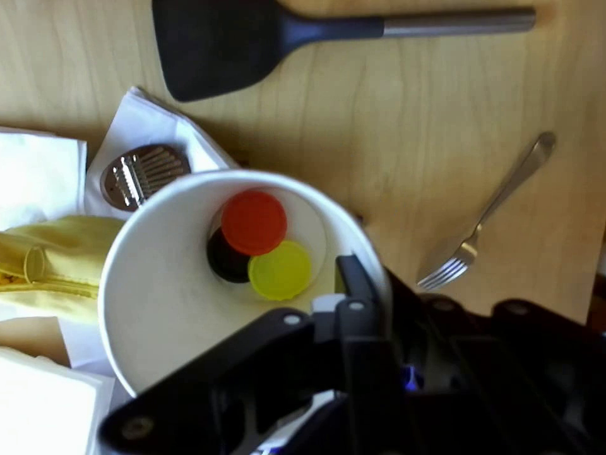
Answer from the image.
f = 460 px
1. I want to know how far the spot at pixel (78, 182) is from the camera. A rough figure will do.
Approx. 35 cm
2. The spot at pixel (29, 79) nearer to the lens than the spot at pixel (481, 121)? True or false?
True
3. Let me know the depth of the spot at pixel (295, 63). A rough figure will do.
Approx. 40 cm
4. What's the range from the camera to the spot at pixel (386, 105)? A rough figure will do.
Approx. 44 cm
